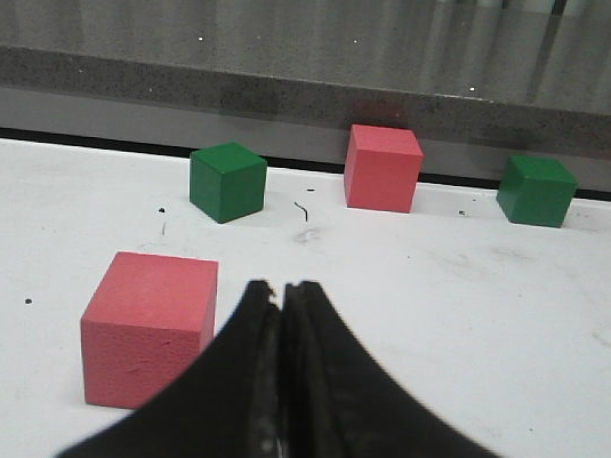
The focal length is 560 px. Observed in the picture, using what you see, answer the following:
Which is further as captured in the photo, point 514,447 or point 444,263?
point 444,263

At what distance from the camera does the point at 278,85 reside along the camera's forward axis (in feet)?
1.75

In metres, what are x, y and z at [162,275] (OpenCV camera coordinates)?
(-0.078, 0.026, 0.307)

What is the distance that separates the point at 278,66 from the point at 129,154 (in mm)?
176

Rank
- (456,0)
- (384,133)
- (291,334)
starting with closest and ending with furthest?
1. (291,334)
2. (384,133)
3. (456,0)

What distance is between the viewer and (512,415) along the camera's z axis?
13.20 inches

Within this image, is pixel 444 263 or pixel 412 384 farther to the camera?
pixel 444 263

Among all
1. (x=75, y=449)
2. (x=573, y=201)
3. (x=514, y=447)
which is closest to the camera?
(x=75, y=449)

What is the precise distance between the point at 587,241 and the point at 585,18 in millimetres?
770

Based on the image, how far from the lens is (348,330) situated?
9.6 centimetres

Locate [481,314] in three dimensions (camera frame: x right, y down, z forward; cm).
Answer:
(12.6, 6.1, 41.2)

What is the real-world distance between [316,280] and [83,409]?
0.18 meters

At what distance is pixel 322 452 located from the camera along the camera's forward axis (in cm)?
7.1

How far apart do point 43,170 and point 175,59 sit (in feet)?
0.53

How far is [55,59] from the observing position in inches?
20.52

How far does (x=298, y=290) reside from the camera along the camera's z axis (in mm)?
113

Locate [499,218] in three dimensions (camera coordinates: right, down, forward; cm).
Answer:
(18.4, -1.0, 53.9)

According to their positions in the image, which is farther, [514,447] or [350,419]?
[514,447]

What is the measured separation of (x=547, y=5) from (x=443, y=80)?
0.68 metres

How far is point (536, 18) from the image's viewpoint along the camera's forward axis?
40.83 inches

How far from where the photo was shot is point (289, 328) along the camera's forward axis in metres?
0.11

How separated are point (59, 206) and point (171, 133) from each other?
144mm

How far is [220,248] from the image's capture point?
1.445 ft
